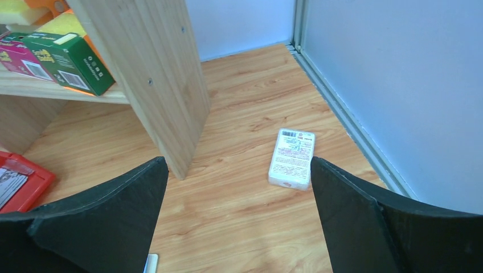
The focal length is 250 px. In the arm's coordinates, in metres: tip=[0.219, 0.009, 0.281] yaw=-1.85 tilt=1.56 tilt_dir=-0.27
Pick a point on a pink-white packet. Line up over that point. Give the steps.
Pink-white packet: at (292, 157)
Going straight down, the gripper lands at: (253, 262)
Offset right in the image ≈ 0.075 m
Offset up in the image ≈ 0.164 m
Image right, in the arm's axes = (cos(yaw), sin(yaw)) = (cos(-1.85), sin(-1.85)) = (-0.276, -0.961)
Image up, in the arm's axes = (-sin(yaw), cos(yaw)) = (0.961, -0.276)
Move = offset right * image right + offset up * image up = 0.075 * (-0.276, -0.961) + 0.164 * (0.961, -0.276) = (0.137, -0.117) m
Target = tip + move = (0.219, 0.009) + (0.137, -0.117) = (0.356, -0.108) m
Distance to move = sqrt(0.137^2 + (-0.117)^2) = 0.180 m
Lined up to begin with (within 0.02 m)? 0.180 >= 0.02, so no
